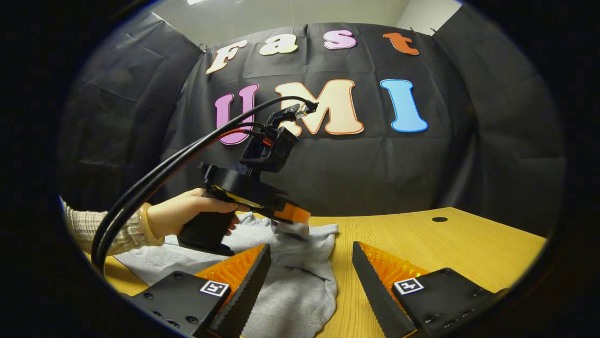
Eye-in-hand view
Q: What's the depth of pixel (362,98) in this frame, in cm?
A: 61.6 centimeters.
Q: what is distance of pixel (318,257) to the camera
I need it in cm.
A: 27.9 centimeters.
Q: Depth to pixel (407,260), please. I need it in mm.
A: 235 millimeters.
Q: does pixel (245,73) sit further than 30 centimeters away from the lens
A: Yep.
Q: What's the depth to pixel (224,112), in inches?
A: 30.0 inches.
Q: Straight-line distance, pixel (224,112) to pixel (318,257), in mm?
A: 816 millimeters.
